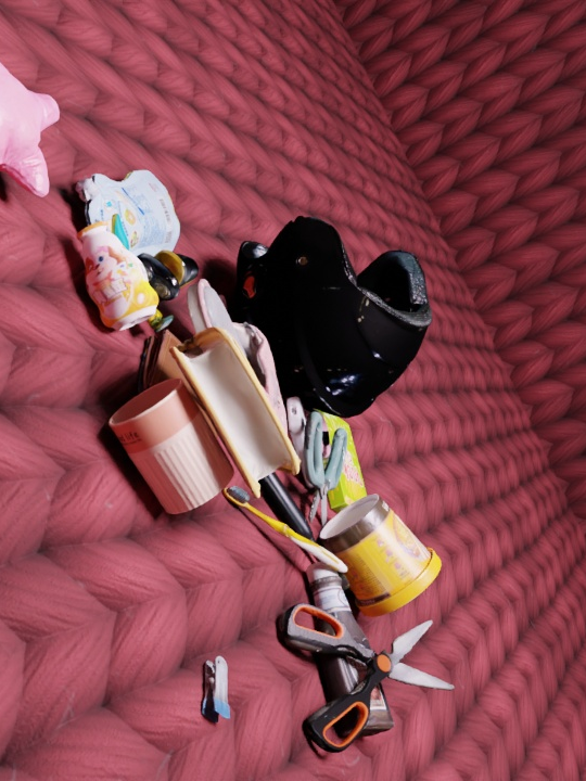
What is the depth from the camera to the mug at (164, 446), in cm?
96.6
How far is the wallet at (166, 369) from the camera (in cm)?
107.6
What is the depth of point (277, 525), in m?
1.11
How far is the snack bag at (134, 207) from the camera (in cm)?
113.7
